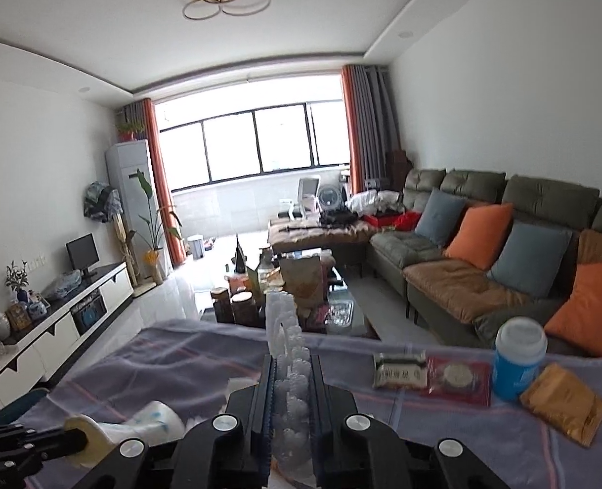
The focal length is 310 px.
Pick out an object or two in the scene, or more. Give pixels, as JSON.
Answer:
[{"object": "white foam net", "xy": [286, 343]}]

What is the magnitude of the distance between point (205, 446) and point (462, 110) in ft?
8.789

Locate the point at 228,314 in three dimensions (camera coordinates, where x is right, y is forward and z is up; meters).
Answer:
(-0.289, 1.159, -0.274)

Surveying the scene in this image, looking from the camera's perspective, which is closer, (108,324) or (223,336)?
(223,336)

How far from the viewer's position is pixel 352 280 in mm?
2430

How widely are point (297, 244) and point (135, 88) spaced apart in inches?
107.44

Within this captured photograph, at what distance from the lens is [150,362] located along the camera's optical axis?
1.212 ft

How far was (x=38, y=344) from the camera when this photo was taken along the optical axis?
1259mm

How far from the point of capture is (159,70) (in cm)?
259.7

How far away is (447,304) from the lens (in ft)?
3.761

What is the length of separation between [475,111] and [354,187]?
1.837 meters

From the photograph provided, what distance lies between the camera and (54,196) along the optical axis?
6.564 feet

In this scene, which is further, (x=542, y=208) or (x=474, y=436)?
(x=542, y=208)

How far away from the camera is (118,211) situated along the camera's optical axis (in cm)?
273.6

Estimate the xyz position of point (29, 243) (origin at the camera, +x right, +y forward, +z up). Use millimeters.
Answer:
(-2054, 1637, 108)

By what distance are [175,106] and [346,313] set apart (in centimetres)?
398.2

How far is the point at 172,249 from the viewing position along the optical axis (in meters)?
3.494

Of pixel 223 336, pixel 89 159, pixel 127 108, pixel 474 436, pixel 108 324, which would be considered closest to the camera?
pixel 474 436
